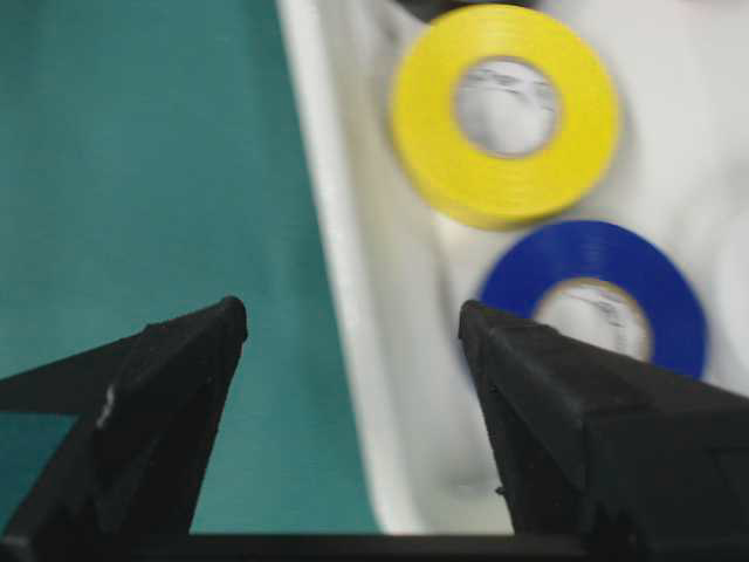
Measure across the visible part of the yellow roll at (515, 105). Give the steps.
Physical size ≈ 7.5 cm
Opposite edges: (403, 160), (601, 64)
Apparent size = √((601 - 403)² + (160 - 64)²) = 220 px
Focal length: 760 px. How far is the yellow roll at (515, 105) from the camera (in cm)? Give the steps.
Distance from the camera = focal length × physical size / apparent size = 760 × 7.5 / 220 = 25.9 cm
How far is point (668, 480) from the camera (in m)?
0.079
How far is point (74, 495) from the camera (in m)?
0.080
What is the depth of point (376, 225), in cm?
25.3
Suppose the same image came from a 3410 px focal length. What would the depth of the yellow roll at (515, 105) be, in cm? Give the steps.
Distance from the camera = focal length × physical size / apparent size = 3410 × 7.5 / 220 = 116.2 cm
